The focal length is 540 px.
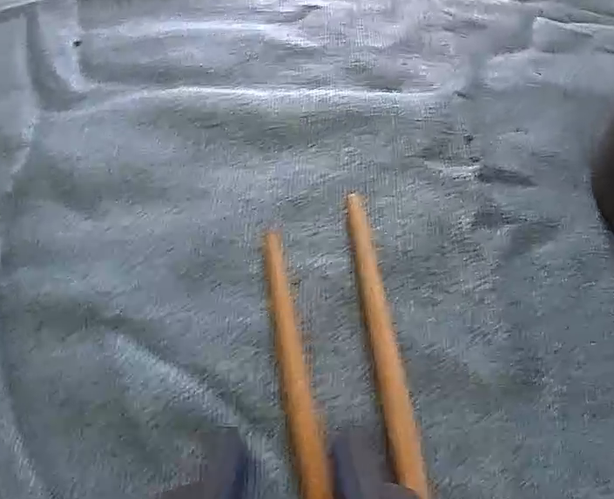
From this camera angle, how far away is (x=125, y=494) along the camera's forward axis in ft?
0.38

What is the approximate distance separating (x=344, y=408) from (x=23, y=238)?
11.7 cm

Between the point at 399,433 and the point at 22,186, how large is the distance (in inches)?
6.02

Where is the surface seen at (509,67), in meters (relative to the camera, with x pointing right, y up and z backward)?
(0.090, 0.083, -0.218)

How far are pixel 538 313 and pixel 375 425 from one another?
0.06 metres

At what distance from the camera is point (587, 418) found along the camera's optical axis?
0.13 m

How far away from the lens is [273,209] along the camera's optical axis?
6.58 inches

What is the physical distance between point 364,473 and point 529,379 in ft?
0.20

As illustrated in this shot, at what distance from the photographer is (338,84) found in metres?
0.21

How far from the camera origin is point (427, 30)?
23.3cm

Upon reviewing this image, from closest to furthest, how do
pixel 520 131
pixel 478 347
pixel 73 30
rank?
pixel 478 347 < pixel 520 131 < pixel 73 30

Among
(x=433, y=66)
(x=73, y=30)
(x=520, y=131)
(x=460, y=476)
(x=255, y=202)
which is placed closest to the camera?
(x=460, y=476)

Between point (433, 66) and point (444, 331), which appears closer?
point (444, 331)

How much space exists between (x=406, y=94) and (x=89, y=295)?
13.8cm

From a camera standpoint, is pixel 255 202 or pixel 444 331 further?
pixel 255 202

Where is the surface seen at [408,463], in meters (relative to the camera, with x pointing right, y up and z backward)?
(0.024, -0.050, -0.117)

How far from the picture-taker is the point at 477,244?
0.16 metres

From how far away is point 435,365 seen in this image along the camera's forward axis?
13.7 cm

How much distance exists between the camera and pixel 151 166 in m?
0.18

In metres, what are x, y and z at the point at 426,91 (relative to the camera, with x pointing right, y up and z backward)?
(0.047, 0.064, -0.204)

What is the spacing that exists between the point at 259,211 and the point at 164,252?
1.28 inches

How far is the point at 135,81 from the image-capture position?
0.687ft

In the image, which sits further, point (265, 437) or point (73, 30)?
point (73, 30)
